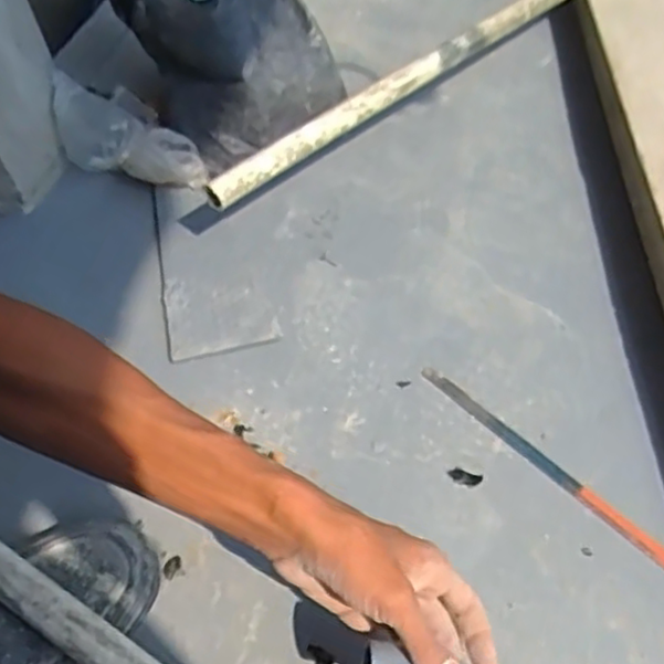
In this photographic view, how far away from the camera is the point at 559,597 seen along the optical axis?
50.2cm

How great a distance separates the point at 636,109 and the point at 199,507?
1.876 ft

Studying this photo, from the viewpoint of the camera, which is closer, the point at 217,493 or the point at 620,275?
the point at 217,493

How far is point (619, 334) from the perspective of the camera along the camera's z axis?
0.642 metres

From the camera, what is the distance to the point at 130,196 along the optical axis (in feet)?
2.551

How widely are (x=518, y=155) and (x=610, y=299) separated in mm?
200

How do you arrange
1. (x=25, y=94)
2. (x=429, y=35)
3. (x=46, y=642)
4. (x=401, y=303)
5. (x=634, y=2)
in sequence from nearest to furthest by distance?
1. (x=46, y=642)
2. (x=401, y=303)
3. (x=25, y=94)
4. (x=634, y=2)
5. (x=429, y=35)

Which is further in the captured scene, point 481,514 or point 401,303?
point 401,303

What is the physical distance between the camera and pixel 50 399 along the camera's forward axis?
0.402 meters

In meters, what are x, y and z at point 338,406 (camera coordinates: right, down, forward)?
(0.006, 0.061, 0.610)

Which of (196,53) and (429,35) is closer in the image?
(196,53)

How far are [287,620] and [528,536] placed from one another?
0.180 meters

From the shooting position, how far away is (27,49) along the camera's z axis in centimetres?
72.9

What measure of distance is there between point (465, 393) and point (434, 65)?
1.135 feet

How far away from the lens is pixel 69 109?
2.534 feet

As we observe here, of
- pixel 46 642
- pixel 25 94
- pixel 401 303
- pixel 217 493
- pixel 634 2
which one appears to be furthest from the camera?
pixel 634 2

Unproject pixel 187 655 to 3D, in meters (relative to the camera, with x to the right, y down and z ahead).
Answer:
(-0.096, 0.215, 0.498)

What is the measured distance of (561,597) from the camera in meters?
0.502

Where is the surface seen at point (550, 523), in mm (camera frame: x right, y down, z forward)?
(158, 138, 534)

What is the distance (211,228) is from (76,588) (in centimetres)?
37.9

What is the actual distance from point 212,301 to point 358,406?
0.569ft

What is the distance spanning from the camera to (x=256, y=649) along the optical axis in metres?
0.498

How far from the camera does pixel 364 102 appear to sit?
694mm
